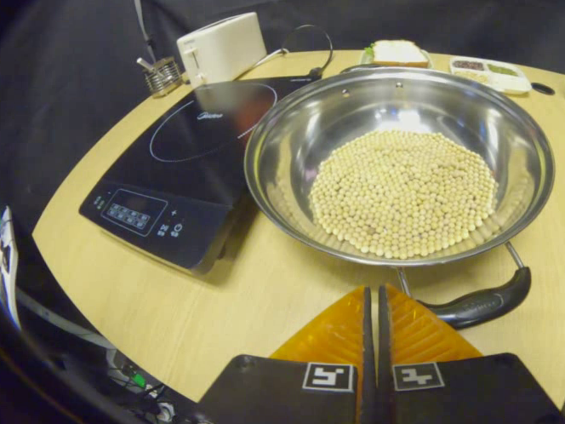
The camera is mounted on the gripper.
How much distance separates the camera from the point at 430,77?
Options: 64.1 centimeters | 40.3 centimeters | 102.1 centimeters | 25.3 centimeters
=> 25.3 centimeters
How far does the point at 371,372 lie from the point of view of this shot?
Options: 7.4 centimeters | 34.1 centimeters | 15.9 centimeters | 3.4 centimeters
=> 7.4 centimeters
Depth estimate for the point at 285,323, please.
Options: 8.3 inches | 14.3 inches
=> 8.3 inches
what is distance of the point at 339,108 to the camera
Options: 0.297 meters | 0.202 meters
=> 0.297 meters
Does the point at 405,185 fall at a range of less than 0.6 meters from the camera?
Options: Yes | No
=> Yes
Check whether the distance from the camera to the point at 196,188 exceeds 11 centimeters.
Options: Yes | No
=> Yes
